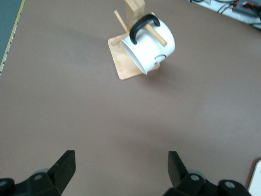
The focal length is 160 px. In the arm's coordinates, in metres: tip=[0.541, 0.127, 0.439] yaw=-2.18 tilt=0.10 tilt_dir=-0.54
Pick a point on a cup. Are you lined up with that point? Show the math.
Cup: pixel (152, 46)
Spot straight below the gripper: (130, 117)
Offset right in the image: about 0.052 m
Offset up in the image: about 0.170 m
Image right, in the arm's axes = (cos(yaw), sin(yaw)) = (cos(-2.18), sin(-2.18)) = (-0.572, -0.820)
Image up, in the arm's axes = (-sin(yaw), cos(yaw)) = (0.820, -0.572)
Move = offset right * image right + offset up * image up = 0.052 * (-0.572, -0.820) + 0.170 * (0.820, -0.572) = (0.110, -0.140) m
New position = tip + move = (0.541, 0.127) + (0.110, -0.140) = (0.651, -0.013) m
Distance to move = sqrt(0.110^2 + (-0.140)^2) = 0.178 m
Lined up (within 0.02 m)? 0.178 >= 0.02, so no
